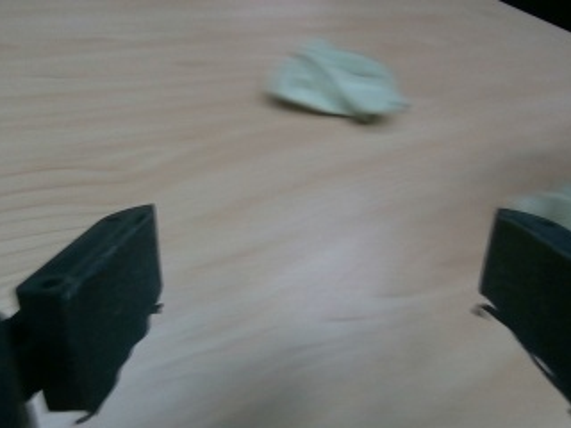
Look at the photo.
closer one (the surface at [131, 104], the surface at [141, 264]) ... surface at [141, 264]
Euclidean distance the surface at [177, 343] to the surface at [141, 264] (mm) ... 67
the surface at [191, 50] depth value (mm) ... 312
farther target (the surface at [482, 202], the surface at [482, 348]) ... surface at [482, 202]
spatial distance the surface at [131, 104] to the surface at [482, 348] (mm) ... 235
depth at the surface at [307, 396] (mm) ... 132
